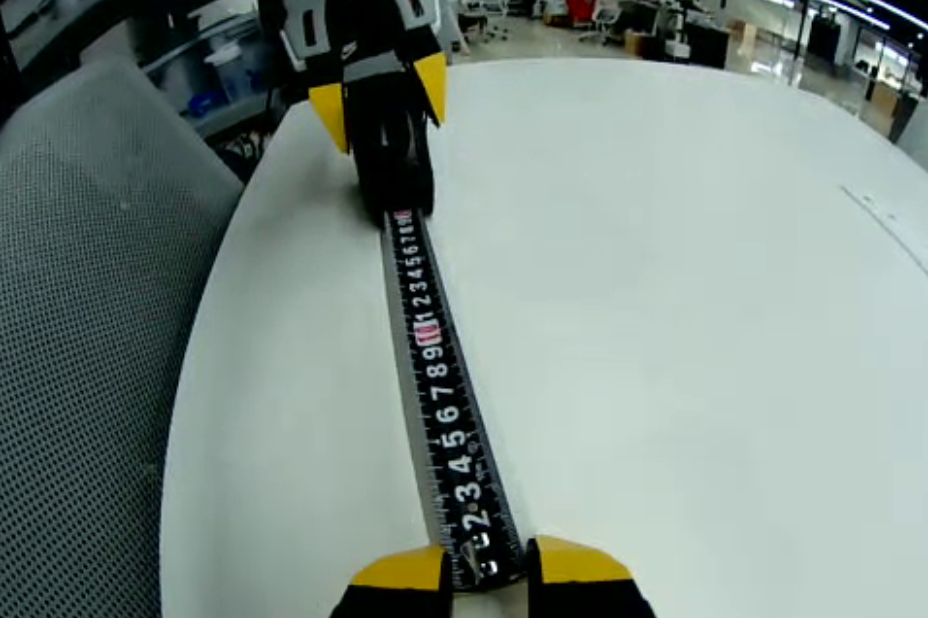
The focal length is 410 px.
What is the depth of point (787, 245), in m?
0.23
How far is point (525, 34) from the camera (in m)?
3.87
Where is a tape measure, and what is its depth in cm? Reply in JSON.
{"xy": [455, 467], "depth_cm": 13.4}
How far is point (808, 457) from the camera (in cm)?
13.8
